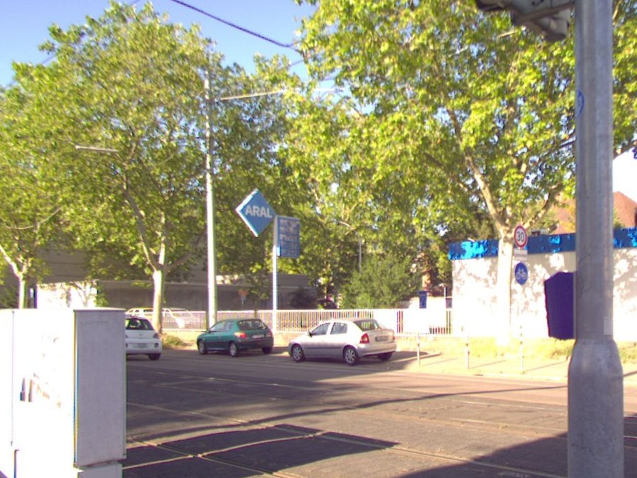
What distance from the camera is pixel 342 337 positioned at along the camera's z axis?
21.5 metres

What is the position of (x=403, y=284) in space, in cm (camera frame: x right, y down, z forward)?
(429, 223, 3389)

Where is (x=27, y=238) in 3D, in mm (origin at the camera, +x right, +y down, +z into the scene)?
(-20576, 119, 52737)

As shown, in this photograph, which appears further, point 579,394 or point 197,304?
point 197,304

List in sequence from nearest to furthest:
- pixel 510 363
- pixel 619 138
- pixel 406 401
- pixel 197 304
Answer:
pixel 619 138
pixel 406 401
pixel 510 363
pixel 197 304

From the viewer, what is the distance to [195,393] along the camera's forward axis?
12.2 m

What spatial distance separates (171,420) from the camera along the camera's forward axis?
9198mm

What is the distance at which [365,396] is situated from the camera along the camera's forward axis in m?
11.3

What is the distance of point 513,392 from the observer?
1219 cm

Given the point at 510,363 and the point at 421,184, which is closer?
the point at 510,363

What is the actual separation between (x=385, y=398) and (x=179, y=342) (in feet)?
75.0

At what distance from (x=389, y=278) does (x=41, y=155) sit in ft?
57.8

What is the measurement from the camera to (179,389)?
518 inches

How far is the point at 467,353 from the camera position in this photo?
2103 centimetres

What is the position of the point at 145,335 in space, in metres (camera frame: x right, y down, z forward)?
(-5.41, 3.04, 22.59)

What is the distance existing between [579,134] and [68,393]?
13.3 ft

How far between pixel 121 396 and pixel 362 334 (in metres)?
16.3

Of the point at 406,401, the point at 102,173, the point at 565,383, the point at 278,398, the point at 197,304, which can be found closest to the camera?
the point at 406,401

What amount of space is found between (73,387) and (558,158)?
703 inches

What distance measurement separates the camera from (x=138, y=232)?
3883cm

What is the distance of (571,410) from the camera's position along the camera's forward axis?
8.98 metres

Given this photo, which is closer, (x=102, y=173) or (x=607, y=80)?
(x=607, y=80)

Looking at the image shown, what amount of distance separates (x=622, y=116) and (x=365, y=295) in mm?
31017
